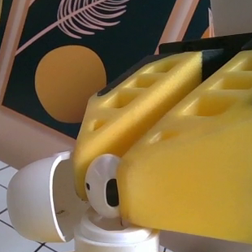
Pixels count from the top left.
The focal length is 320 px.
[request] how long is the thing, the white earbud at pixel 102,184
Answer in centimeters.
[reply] approx. 1.5 centimeters
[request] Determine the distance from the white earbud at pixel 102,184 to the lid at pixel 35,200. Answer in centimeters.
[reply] approx. 1.6 centimeters
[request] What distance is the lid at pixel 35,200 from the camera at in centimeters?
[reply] approx. 7.6 centimeters
